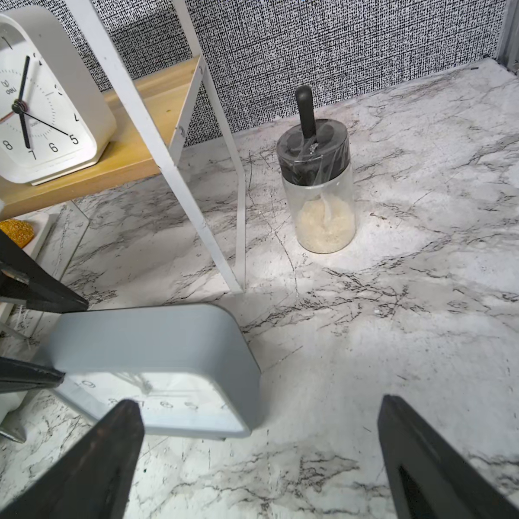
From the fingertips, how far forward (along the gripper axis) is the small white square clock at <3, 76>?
15.2 cm.

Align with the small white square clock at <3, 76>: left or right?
Left.

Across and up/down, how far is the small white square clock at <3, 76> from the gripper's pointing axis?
Left: 16.9 cm and up: 9.9 cm.

